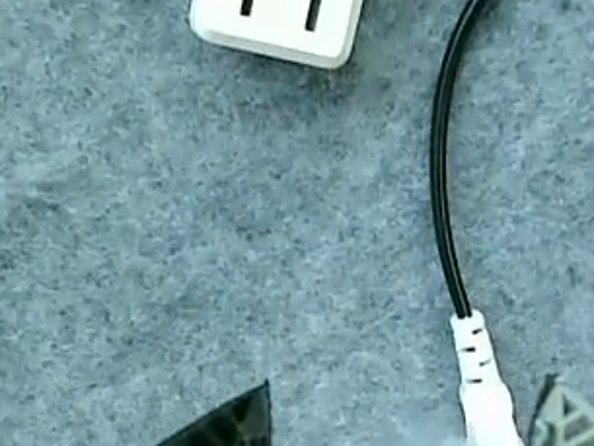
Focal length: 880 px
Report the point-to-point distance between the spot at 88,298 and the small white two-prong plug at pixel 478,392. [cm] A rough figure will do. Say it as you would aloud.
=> Nine centimetres.
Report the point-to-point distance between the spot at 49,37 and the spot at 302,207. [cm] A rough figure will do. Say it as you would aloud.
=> Six centimetres.
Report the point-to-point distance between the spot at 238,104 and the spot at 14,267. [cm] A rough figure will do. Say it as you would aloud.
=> Six centimetres.
